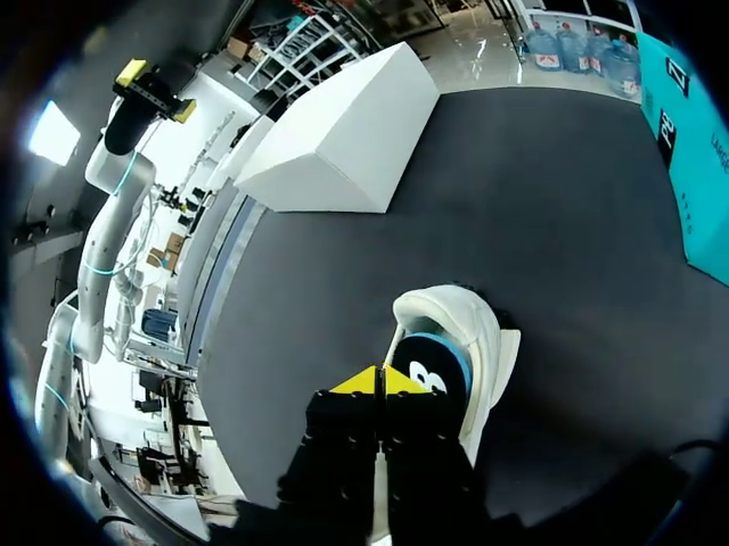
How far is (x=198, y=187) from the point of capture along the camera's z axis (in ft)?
8.696

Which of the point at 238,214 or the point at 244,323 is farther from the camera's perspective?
the point at 238,214

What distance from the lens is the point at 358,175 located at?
0.272 meters

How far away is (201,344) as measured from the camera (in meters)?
0.800

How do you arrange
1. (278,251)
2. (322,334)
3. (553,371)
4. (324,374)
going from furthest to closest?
(278,251), (322,334), (324,374), (553,371)

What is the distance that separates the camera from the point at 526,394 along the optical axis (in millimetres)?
164

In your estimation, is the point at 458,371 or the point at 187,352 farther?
the point at 187,352

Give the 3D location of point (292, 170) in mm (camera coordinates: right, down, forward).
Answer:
(-121, -148, 282)

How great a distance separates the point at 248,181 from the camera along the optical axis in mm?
384

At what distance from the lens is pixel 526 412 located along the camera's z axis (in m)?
0.158

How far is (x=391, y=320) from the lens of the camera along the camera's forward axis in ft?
0.881

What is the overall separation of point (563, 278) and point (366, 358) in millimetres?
229

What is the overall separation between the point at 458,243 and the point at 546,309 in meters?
0.118

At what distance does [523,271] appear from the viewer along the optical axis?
20.2 centimetres

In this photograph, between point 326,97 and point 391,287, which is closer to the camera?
point 391,287

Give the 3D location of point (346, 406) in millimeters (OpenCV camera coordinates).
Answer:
(-13, 46, 77)

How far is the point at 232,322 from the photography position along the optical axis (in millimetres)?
520

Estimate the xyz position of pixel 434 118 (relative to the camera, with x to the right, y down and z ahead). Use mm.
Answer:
(93, -286, 347)

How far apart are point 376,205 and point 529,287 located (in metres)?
0.218

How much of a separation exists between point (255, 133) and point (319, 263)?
1089 mm

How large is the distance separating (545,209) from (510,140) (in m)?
0.125

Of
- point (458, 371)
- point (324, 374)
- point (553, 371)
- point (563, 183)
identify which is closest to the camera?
point (458, 371)

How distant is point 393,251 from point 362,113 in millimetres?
185
